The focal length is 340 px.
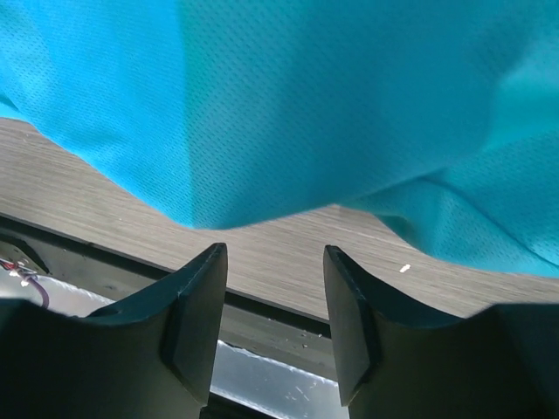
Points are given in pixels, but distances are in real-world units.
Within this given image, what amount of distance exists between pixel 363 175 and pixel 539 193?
0.051m

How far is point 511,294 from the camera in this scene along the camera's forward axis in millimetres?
161

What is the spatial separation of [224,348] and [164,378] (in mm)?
367

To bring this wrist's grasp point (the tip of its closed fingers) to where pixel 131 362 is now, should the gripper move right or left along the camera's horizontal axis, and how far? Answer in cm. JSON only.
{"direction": "left", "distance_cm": 2.2}

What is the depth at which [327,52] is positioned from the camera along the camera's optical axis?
81 mm

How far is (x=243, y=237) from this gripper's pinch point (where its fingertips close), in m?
0.061

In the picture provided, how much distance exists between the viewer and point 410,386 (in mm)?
59

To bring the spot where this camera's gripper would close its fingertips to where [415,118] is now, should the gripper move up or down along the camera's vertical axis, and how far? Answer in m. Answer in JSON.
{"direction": "up", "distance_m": 0.041}

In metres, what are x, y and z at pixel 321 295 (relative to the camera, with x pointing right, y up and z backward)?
(0.028, -0.058, -0.230)

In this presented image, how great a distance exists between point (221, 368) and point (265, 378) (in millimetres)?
80

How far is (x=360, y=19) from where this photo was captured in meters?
0.077

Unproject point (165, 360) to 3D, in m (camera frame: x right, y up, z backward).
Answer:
(-0.024, -0.032, -0.071)

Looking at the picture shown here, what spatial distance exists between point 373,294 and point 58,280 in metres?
0.475

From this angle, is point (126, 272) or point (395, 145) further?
point (126, 272)

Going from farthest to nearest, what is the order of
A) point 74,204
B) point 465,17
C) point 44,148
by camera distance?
point 74,204
point 44,148
point 465,17

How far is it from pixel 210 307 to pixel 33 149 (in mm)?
178

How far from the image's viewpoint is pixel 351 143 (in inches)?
3.60

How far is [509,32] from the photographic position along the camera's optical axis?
7.4cm

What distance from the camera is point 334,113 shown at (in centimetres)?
8.8

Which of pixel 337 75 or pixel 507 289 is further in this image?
pixel 507 289

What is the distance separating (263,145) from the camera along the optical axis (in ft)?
0.318

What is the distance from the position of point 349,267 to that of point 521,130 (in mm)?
62

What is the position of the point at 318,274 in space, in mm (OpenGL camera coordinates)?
(23, -40, -209)

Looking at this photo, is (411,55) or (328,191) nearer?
(411,55)

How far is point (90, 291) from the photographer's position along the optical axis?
0.426 metres

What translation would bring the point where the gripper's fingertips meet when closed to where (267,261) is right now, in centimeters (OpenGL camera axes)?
(-0.6, -1.5, -6.9)

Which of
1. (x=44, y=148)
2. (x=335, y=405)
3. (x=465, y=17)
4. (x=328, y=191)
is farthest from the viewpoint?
(x=335, y=405)
